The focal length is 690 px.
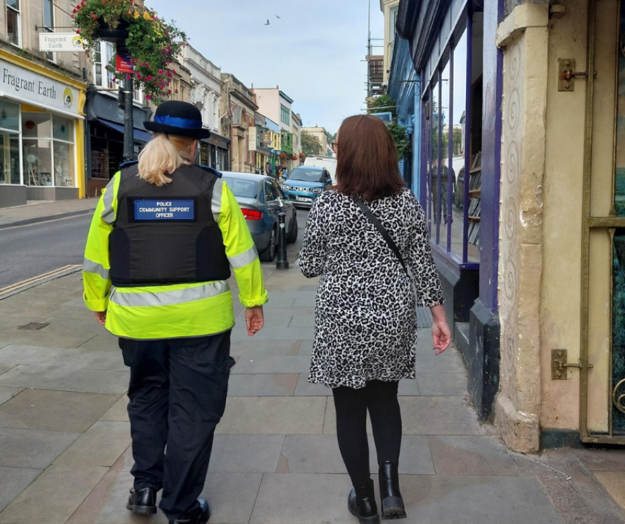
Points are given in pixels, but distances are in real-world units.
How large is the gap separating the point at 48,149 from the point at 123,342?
76.3 ft

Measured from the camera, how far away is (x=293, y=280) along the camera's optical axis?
10.2 metres

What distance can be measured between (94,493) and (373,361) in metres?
1.64

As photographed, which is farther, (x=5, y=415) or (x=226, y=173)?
(x=226, y=173)

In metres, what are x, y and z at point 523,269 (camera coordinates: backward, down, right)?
(-3.69, 0.04, 1.12)

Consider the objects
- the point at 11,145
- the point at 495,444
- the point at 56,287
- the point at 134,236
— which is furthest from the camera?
the point at 11,145

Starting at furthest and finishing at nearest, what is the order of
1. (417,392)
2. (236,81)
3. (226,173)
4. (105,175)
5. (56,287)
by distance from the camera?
(236,81), (105,175), (226,173), (56,287), (417,392)

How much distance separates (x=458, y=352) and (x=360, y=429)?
9.74ft

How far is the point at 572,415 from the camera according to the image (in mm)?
3826

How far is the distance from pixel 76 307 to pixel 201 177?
17.2 feet

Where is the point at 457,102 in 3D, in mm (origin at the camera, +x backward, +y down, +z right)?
(-6888, -1587, 1444)

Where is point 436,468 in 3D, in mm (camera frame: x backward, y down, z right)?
(-3668, 1095, 658)

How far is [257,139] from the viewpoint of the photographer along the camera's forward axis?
232 ft

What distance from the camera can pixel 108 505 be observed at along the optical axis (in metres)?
3.33

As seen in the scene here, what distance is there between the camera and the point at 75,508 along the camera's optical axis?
10.8 feet

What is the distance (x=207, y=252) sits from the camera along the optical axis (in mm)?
2992

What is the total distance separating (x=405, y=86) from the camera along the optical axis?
1524cm

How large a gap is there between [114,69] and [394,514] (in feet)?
24.5

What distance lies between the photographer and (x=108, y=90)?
27.3 metres

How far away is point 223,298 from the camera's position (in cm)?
305

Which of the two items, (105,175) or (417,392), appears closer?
(417,392)

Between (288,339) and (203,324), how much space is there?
3649mm

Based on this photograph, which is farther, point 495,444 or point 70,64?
point 70,64
